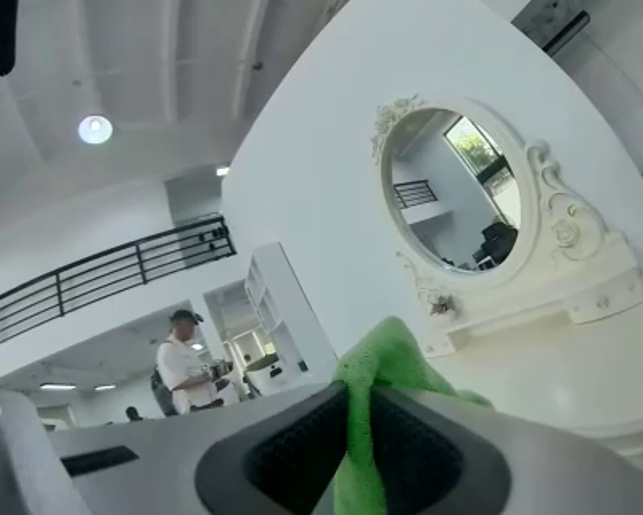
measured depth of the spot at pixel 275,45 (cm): 405
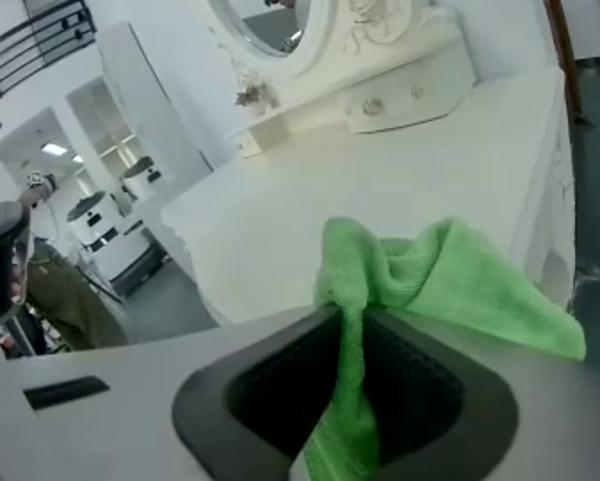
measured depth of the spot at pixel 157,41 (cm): 120
